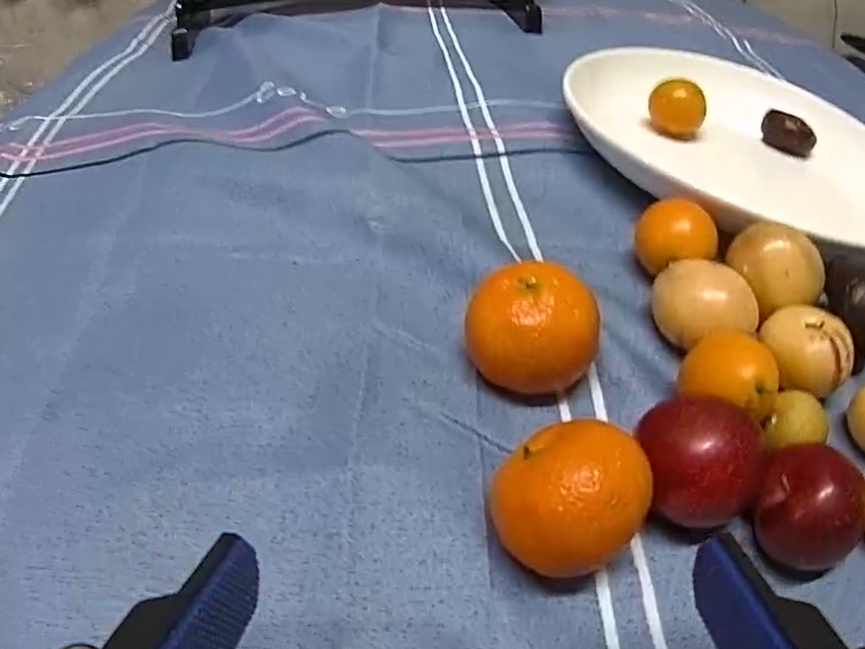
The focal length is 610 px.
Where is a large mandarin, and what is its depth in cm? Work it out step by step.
Position in the image: (569, 495)
Edge pixels: (510, 555), (634, 437)
Apparent span = √((634 - 510)² + (555 - 437)²) = 171 px
True span ≈ 4.4 cm
Distance from the camera = focal length × true span / apparent span = 610 × 4.4 / 171 = 15.7 cm
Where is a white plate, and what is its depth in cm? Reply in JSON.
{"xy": [819, 179], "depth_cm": 34.6}
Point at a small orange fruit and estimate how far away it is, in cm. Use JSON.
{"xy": [676, 106], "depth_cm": 33.5}
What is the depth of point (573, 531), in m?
0.144
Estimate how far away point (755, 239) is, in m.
0.232
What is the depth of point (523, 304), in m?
0.193
